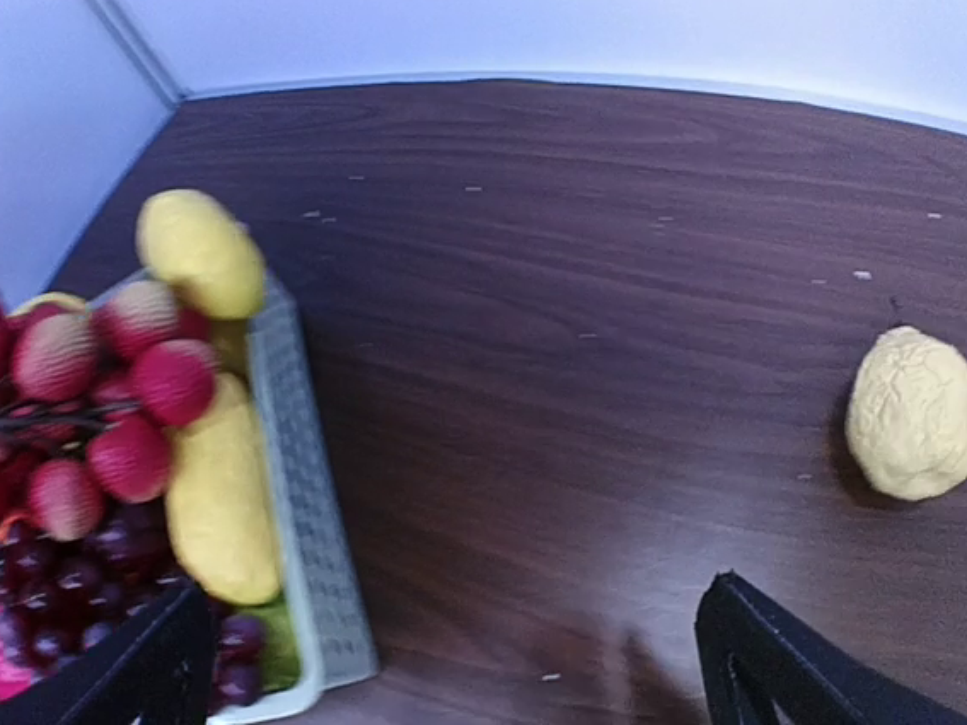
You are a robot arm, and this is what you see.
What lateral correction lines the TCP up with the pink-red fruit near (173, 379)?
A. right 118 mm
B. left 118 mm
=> B
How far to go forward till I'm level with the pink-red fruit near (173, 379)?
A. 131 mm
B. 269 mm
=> A
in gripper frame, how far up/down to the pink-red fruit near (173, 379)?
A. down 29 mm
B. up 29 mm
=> A
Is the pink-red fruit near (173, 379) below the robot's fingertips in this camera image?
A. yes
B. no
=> B
